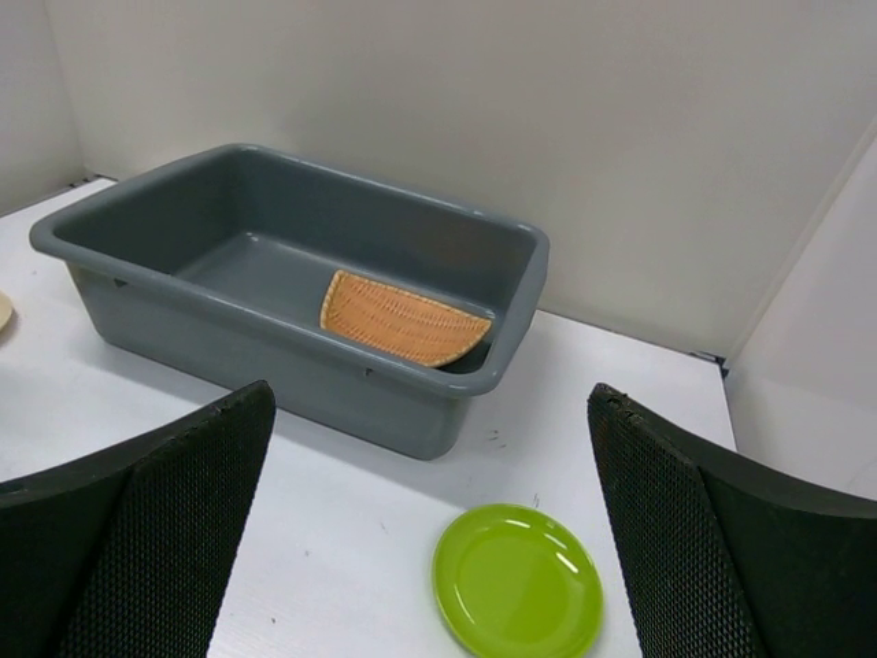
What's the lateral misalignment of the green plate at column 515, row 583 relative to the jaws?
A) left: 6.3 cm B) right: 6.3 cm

B) right: 6.3 cm

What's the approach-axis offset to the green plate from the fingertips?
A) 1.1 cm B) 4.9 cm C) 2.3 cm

B) 4.9 cm

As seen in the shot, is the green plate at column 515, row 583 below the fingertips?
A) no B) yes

B) yes

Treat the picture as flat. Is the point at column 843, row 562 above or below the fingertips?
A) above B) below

B) below

